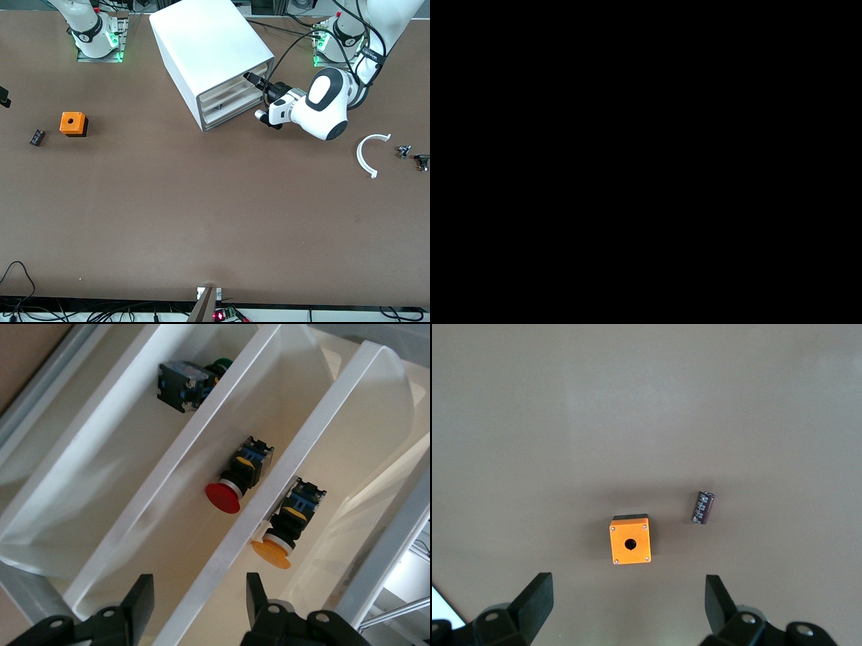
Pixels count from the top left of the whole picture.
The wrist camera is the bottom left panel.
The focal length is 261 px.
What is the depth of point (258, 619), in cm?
10.6
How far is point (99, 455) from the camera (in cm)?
21.4
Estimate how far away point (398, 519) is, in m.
0.13
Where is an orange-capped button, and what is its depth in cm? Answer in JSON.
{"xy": [274, 551], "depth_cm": 23.0}
